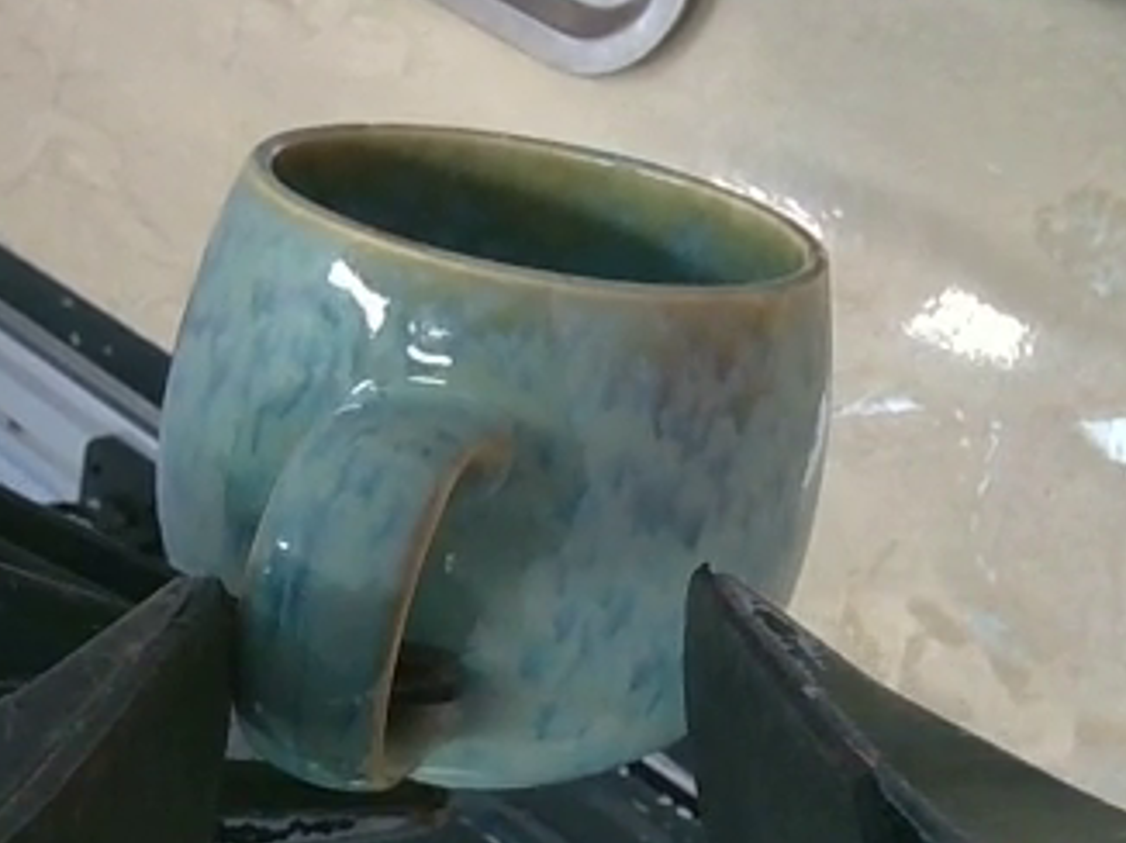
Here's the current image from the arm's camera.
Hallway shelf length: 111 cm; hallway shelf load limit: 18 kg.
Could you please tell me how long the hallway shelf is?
111 cm
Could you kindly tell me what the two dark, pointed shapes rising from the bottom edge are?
They are the fingers of a gripper.
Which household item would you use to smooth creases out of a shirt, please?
A clothes iron
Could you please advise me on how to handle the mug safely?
Hold it gently but securely and set it down softly, as the glazed ceramic could chip or break.
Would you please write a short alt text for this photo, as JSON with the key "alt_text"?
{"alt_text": "A glossy blue-green ceramic mug with brown edges, seen between two dark gripper fingers above a shiny beige surface."}
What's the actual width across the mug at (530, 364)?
I'd estimate 0.094 meters.
